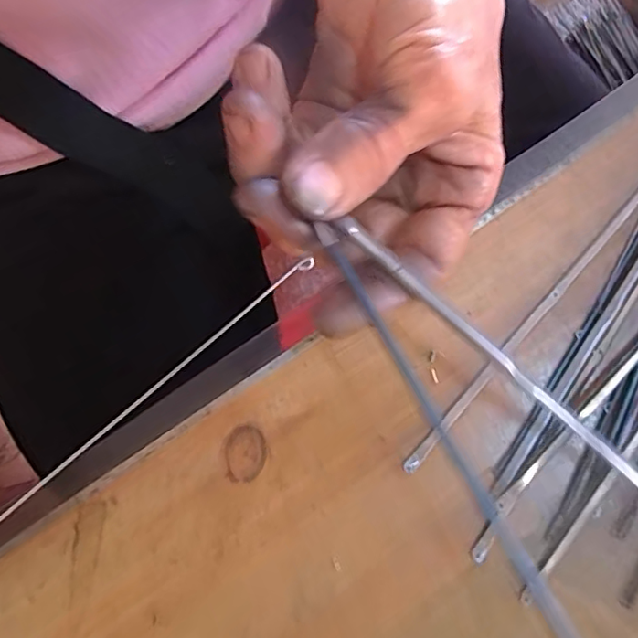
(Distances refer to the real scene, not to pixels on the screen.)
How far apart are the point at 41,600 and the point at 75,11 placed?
0.774 ft

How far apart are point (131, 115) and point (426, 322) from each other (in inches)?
7.24

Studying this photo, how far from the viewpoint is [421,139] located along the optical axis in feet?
0.53

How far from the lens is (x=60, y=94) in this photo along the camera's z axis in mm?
272

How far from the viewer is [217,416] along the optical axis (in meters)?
0.24

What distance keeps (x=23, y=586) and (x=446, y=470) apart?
0.16 m

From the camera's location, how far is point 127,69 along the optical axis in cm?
27.1

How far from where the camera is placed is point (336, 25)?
18.2cm

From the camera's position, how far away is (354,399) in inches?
9.00

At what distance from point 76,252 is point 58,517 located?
17.4cm

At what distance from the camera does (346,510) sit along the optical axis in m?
0.22

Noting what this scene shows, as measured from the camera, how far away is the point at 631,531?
199mm

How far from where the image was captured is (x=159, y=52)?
27.1 cm

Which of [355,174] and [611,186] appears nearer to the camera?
[355,174]

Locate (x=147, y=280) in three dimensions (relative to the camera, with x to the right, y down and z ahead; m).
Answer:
(-0.100, -0.029, 0.369)

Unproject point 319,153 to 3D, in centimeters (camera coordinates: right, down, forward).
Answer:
(0.2, -4.8, 15.3)

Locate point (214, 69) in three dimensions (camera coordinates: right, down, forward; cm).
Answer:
(-5.3, -13.7, 29.9)

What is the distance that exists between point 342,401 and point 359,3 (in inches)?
5.85

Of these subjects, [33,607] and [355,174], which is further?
[33,607]

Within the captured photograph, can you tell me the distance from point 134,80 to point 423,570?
253mm
